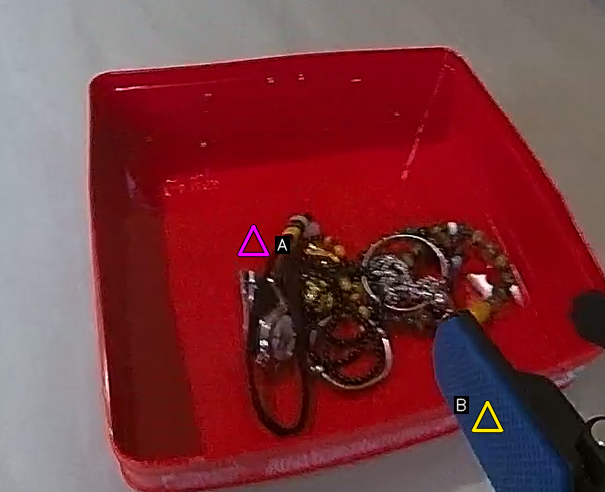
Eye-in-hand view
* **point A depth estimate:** 13.3 in
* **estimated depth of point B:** 3.9 in
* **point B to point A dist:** 9.8 in
